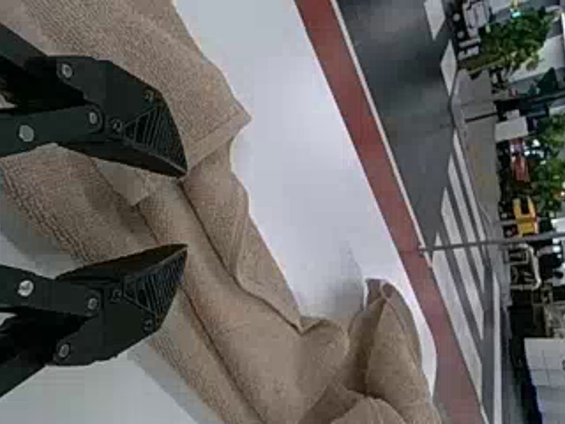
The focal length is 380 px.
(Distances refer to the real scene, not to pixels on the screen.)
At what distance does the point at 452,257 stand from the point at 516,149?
8117mm

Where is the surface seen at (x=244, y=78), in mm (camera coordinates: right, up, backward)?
(-32, 117, -338)

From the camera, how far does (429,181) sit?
13.448 feet

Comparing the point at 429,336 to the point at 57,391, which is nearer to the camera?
the point at 57,391

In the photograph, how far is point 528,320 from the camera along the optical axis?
7530mm

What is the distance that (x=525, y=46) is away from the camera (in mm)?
7121

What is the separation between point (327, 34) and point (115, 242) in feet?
8.57

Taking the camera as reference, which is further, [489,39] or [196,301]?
[489,39]

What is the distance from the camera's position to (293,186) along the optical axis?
0.37 metres

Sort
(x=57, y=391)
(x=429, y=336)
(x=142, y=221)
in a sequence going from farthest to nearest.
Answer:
(x=429, y=336)
(x=142, y=221)
(x=57, y=391)

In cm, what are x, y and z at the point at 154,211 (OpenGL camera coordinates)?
(-7.4, 0.1, -23.0)

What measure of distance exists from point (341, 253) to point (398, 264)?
0.18 meters

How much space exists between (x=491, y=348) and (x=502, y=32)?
632.5 centimetres

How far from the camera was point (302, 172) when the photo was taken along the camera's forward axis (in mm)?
390

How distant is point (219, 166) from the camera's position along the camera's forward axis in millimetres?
254

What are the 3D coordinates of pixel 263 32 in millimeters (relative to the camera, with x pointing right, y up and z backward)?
(-17, 174, -371)

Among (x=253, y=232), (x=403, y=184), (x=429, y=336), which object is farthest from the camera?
(x=403, y=184)

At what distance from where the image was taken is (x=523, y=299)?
7807 millimetres

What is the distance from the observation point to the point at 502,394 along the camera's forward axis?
5.57 meters

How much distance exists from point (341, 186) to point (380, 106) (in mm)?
2940

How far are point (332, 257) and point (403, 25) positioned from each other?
15.103 feet

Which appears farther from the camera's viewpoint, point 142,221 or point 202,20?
point 202,20

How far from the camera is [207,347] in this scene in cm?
24.4
